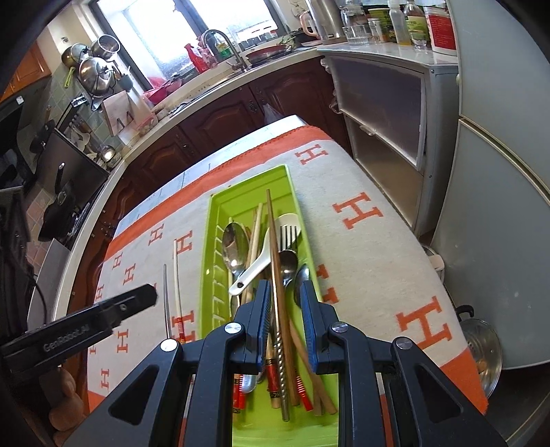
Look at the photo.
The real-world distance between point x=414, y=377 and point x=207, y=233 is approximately 245 millimeters.
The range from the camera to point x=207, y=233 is 245 millimeters.
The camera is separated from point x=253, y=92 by 778 millimeters.
